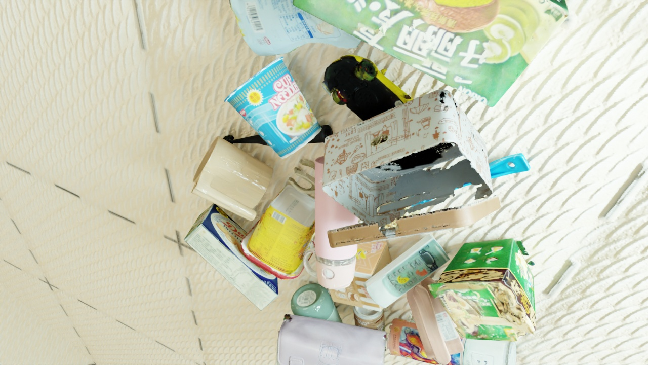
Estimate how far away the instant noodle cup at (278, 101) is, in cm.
62.6
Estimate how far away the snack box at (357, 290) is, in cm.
79.8
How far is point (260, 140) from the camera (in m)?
0.710
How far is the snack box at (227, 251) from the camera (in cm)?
85.6
